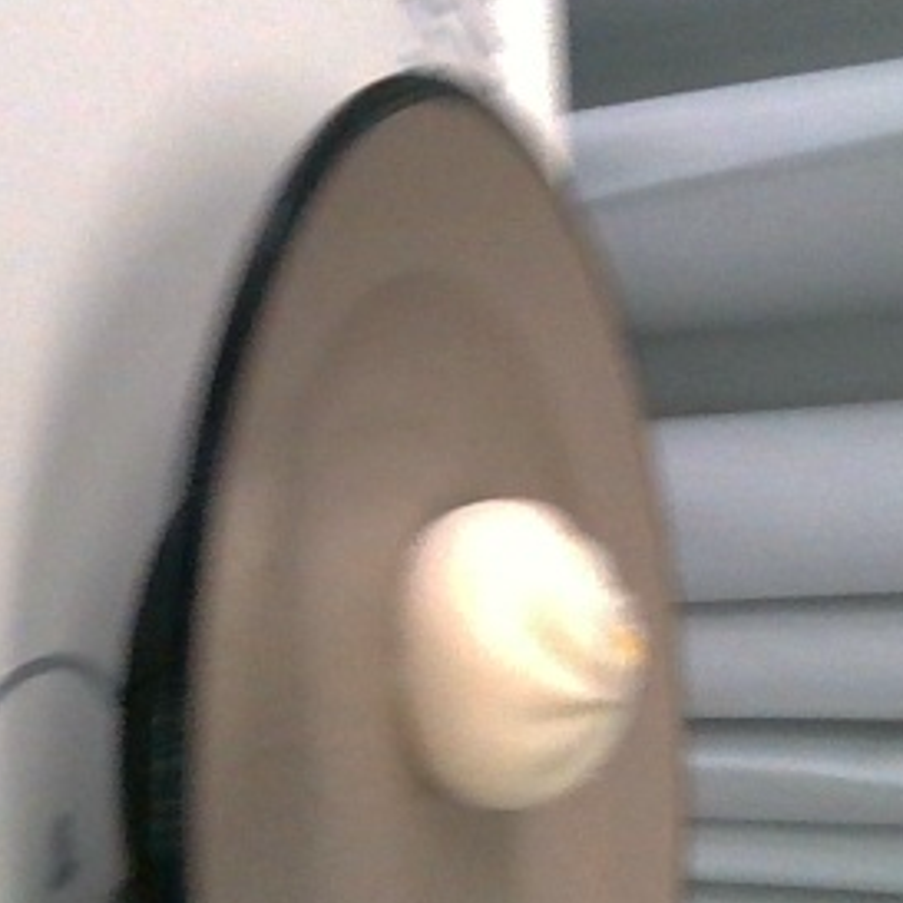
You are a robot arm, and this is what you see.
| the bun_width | 47 millimetres |
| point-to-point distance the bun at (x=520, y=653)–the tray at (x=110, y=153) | 111 millimetres |
